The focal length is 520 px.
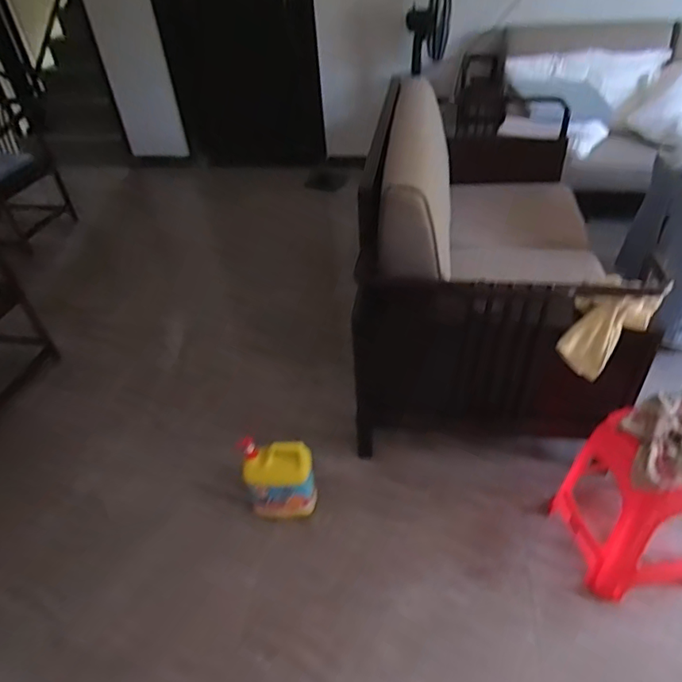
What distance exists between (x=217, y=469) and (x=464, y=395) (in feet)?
2.784

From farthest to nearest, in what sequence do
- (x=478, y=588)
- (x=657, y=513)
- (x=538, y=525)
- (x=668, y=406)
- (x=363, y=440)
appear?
(x=363, y=440)
(x=538, y=525)
(x=478, y=588)
(x=668, y=406)
(x=657, y=513)

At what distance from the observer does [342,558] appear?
160.6 centimetres

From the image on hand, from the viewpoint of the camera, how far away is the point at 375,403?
1826 millimetres

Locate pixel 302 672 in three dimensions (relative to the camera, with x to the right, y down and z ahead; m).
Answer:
(-0.108, 0.914, 1.384)

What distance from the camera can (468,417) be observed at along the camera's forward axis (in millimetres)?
1704

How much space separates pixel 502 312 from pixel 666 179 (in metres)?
1.356

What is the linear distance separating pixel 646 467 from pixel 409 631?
2.534 feet

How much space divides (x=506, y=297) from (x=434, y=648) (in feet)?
3.175

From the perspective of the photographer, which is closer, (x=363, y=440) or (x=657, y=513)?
(x=657, y=513)

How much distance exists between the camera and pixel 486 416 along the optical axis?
5.476ft

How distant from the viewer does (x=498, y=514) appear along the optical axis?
5.626 feet

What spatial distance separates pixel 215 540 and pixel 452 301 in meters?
1.064

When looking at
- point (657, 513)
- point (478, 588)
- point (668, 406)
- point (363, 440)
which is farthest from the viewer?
point (363, 440)

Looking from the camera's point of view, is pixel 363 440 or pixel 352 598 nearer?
pixel 352 598

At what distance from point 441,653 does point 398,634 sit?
0.128 metres

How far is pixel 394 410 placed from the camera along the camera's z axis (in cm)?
182.5

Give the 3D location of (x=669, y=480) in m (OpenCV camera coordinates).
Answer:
(0.779, 0.332, 1.185)

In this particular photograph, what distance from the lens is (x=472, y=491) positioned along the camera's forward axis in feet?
5.823

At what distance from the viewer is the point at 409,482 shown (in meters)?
1.836

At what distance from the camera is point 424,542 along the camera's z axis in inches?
64.75

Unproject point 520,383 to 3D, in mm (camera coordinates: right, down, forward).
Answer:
(545, 132, 1560)

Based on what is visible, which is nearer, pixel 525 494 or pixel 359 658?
pixel 359 658
